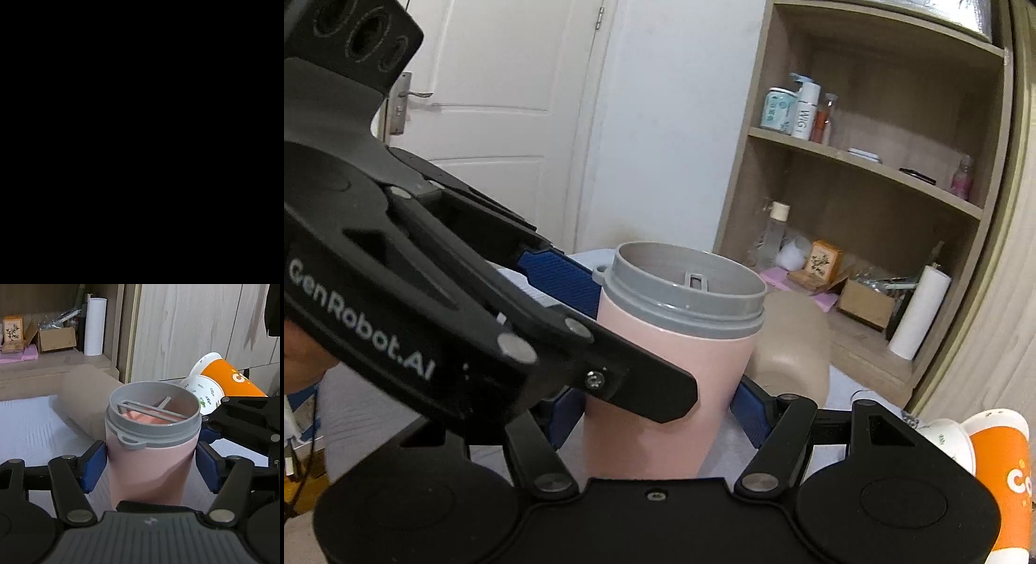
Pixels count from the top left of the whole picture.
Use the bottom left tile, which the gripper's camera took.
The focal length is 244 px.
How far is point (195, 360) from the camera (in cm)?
80.4
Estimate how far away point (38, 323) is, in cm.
78.0
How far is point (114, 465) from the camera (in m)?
0.142
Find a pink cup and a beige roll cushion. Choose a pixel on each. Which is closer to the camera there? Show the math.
Pink cup: pixel (149, 468), depth ≈ 13.2 cm
Beige roll cushion: pixel (88, 400), depth ≈ 27.2 cm
Comparison: 13.2 < 27.2
Closer: pink cup
